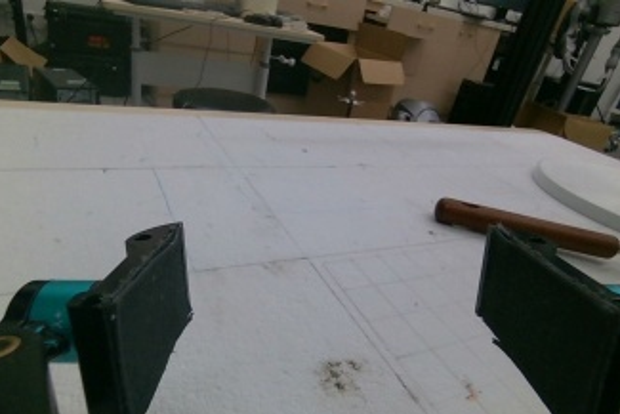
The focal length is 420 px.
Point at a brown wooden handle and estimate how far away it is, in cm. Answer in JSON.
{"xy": [474, 216], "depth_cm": 29.8}
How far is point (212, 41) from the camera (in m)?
2.09
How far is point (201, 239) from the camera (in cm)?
23.5
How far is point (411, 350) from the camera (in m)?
0.19
